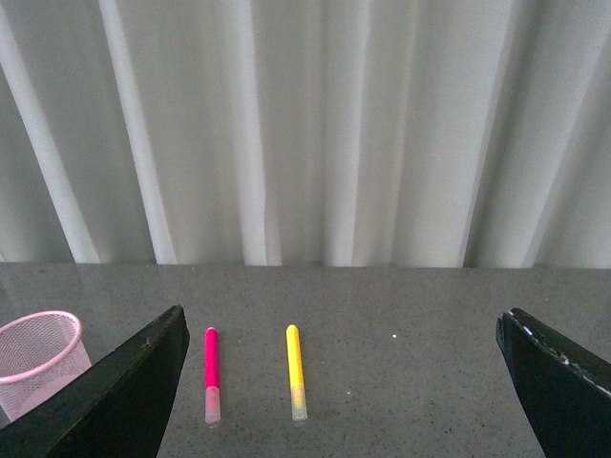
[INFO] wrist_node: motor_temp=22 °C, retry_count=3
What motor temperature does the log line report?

22 °C

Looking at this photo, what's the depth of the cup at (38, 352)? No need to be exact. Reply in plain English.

The camera is 40 cm from the cup at (38, 352).

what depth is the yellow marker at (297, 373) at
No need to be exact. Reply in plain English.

The depth is 44 cm.

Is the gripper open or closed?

Wide open

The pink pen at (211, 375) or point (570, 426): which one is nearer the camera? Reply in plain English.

Should be point (570, 426).

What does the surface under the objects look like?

Dark grey and speckled

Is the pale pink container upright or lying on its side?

Lying on its side

